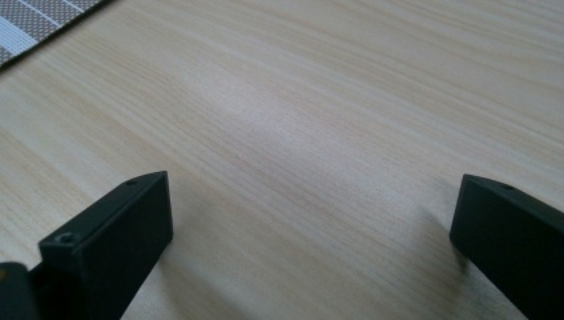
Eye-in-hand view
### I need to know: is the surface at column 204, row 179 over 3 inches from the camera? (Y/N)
Y

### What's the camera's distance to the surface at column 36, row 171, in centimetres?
roughly 11 centimetres

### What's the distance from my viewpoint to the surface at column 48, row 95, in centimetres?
roughly 12 centimetres

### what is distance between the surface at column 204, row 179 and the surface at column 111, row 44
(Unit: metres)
roughly 0.09 metres

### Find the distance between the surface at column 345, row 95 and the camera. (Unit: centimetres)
roughly 12 centimetres

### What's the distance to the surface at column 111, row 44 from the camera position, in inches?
roughly 5 inches

